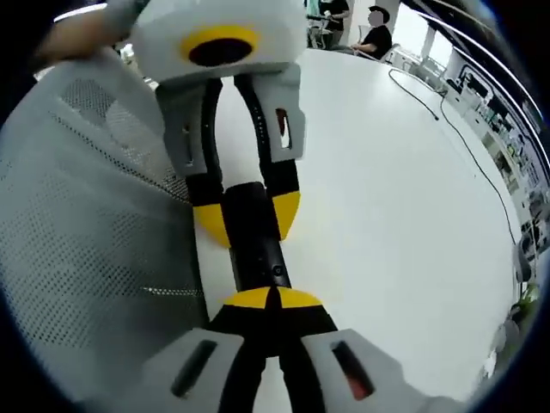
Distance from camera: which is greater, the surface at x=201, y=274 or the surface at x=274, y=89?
the surface at x=201, y=274
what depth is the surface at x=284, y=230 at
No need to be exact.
14 cm
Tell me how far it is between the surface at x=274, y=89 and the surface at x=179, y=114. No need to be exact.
6 cm
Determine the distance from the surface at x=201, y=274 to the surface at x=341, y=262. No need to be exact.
13 cm
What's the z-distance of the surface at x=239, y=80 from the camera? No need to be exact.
9 cm
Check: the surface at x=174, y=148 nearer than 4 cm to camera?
no
